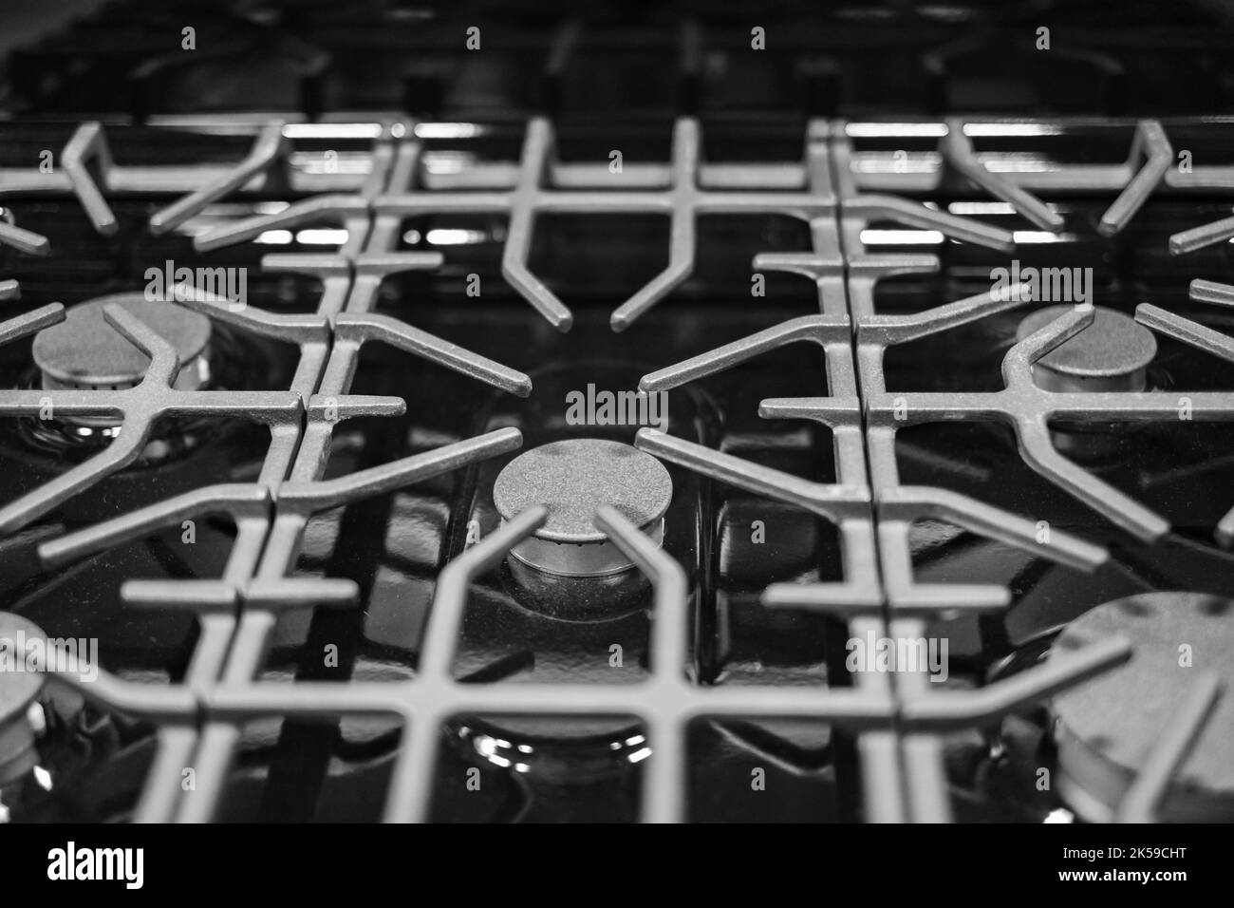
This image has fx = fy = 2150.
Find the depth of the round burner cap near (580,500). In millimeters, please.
853

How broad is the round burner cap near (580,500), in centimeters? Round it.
7

